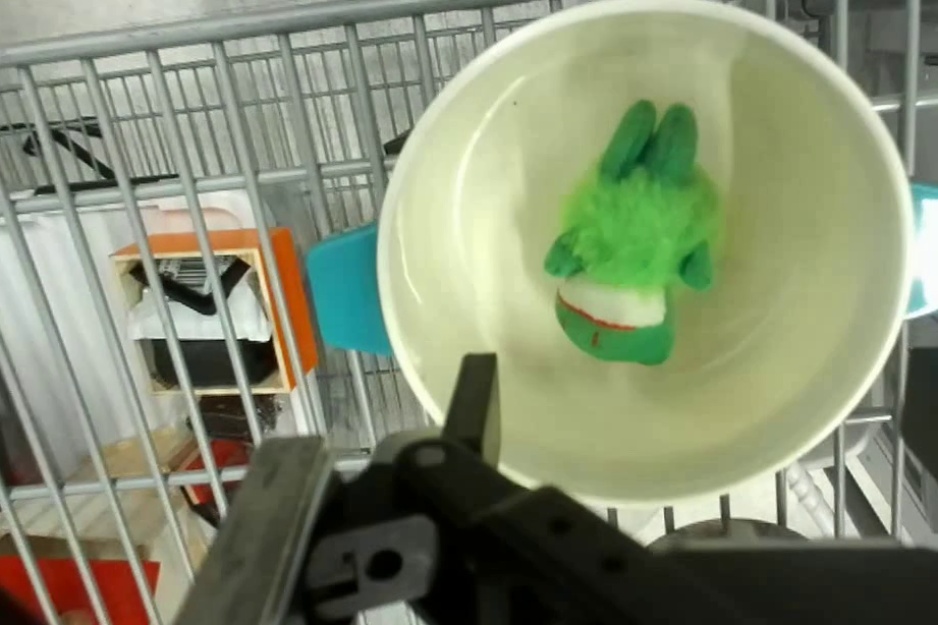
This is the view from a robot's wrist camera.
The breadth of the green plush toy at (641, 217) is about 1.7 inches.
The real-world length of the green plush toy at (641, 217) comes to approximately 2.6 inches.
